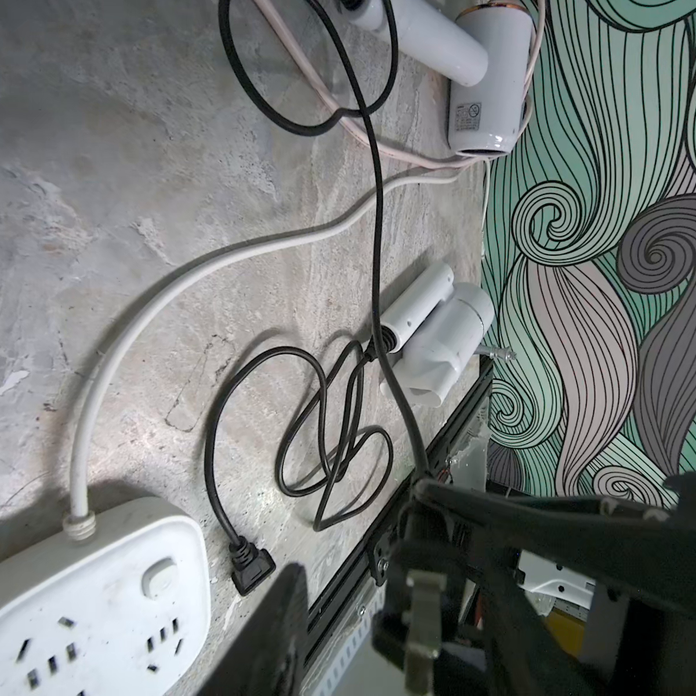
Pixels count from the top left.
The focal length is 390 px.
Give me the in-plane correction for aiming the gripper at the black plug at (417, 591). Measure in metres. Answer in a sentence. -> Pointing the fingers straight at the black plug at (417, 591) calls for a shift of 0.006 meters right and 0.001 meters down.
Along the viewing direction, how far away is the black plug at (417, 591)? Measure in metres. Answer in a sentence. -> The black plug at (417, 591) appears at a camera distance of 0.093 meters.
